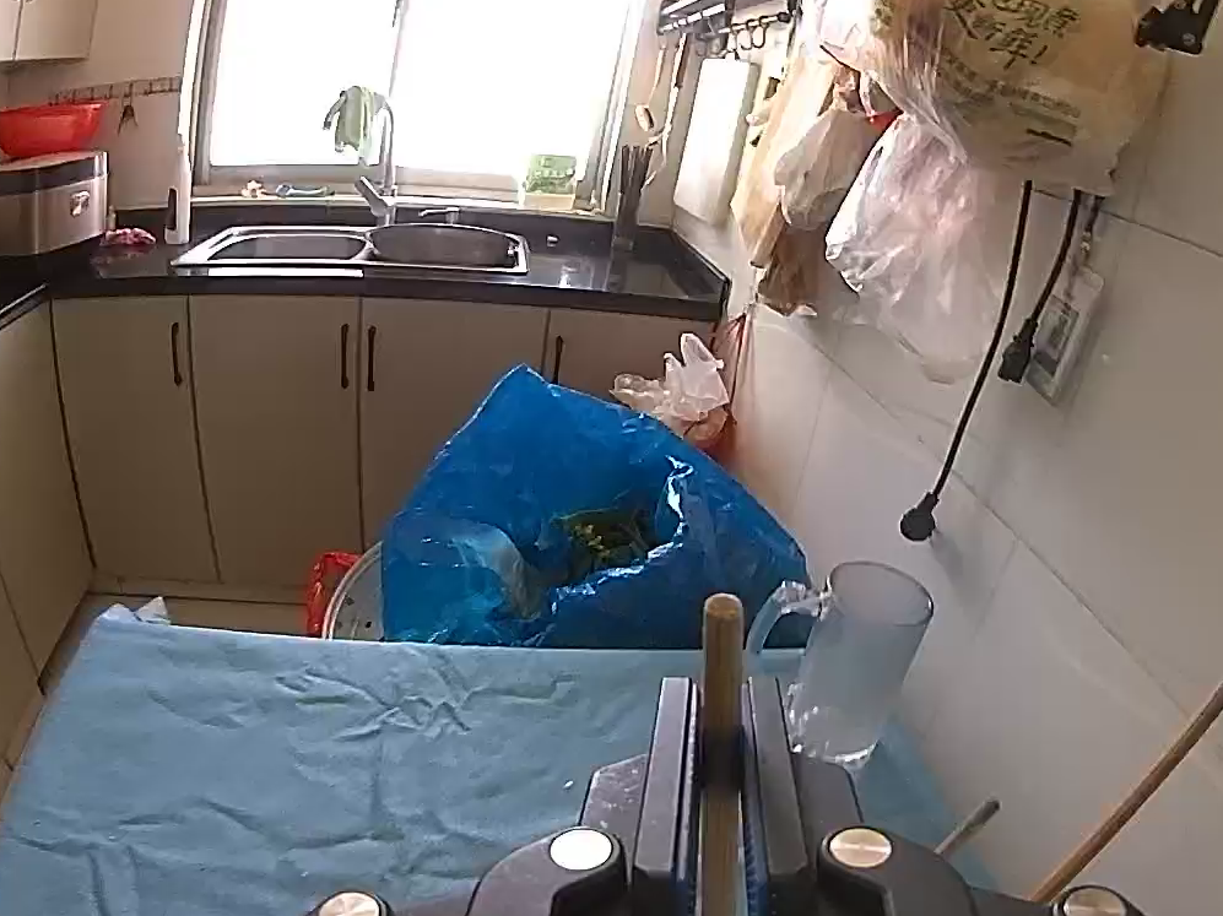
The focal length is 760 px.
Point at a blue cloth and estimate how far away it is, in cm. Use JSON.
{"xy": [206, 784], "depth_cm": 39.9}
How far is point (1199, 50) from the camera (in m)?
0.378
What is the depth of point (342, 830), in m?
0.409
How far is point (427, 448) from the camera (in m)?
1.443
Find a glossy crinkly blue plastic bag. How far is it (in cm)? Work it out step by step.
Pixel: (559, 522)
Opposite edges: (406, 503), (769, 514)
Size in pixels = √((769 − 406)² + (514 − 503)²) = 363 px
Actual size ≈ 40.6 cm
Distance from the camera = focal length × actual size ÷ size in pixels = 760 × 40.6 ÷ 363 = 85.0 cm
